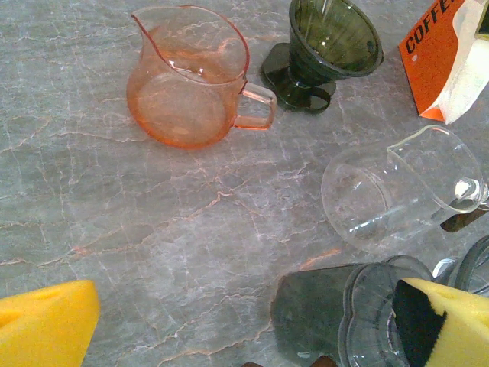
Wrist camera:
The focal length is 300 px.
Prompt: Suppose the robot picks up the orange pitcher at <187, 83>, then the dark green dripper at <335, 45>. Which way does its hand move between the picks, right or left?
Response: Right.

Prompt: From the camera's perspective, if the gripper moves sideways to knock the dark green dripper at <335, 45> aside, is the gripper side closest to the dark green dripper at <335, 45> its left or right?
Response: Right.

